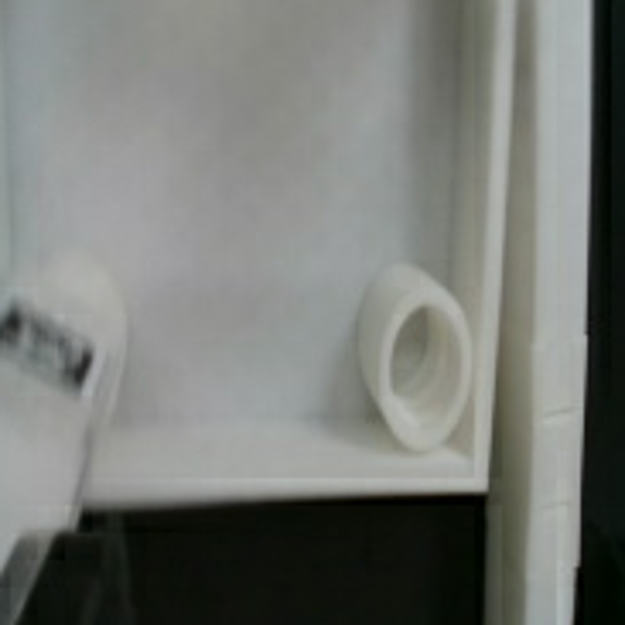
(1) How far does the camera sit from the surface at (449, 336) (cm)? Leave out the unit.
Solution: 18.5
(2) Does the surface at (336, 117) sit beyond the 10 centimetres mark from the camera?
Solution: yes
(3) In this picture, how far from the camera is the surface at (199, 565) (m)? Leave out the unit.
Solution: 0.204
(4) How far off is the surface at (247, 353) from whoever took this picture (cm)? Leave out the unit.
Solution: 19.5
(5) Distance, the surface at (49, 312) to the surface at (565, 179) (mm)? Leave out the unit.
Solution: 162
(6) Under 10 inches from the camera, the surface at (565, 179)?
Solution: yes
